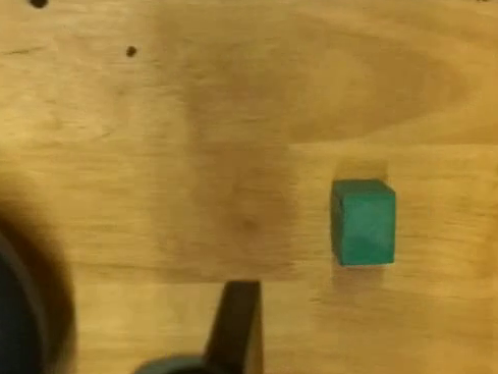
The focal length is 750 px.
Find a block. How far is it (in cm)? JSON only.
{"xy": [364, 203], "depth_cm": 37.5}
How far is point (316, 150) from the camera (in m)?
0.396
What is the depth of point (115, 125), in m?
0.381
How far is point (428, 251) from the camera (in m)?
0.417
